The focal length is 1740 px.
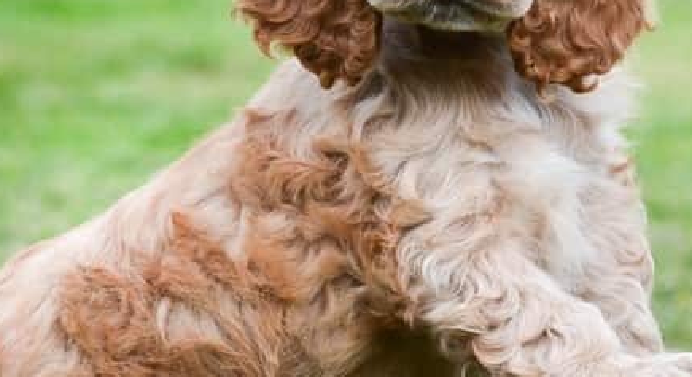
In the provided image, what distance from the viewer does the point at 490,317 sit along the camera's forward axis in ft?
10.1

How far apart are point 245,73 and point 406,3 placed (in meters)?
11.4

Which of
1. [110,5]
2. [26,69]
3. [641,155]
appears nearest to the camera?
[641,155]

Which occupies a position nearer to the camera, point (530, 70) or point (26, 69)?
point (530, 70)

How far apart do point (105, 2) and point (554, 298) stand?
16437 mm

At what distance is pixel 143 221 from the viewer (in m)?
3.51

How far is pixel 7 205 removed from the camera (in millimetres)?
9449

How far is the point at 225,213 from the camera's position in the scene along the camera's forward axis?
3410mm

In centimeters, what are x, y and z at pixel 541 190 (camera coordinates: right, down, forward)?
(36, 0, 321)

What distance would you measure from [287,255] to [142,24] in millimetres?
14692

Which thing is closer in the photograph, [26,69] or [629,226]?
[629,226]

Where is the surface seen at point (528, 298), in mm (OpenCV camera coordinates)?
(327, 196, 3094)

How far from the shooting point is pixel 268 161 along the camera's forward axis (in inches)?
134

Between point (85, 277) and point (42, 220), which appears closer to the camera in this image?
point (85, 277)

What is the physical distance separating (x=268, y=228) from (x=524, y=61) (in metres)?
0.59

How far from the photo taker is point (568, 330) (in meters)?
3.05

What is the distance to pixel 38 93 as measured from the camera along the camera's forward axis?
44.2 feet

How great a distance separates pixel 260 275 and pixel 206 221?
0.18 meters

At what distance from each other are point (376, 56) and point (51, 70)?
38.1 ft

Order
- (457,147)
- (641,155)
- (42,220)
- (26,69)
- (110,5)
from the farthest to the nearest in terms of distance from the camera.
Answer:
(110,5)
(26,69)
(641,155)
(42,220)
(457,147)

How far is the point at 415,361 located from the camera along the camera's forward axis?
344 centimetres

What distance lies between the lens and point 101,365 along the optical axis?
3.40 meters

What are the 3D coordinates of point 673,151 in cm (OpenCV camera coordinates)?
(208, -23, 1092)
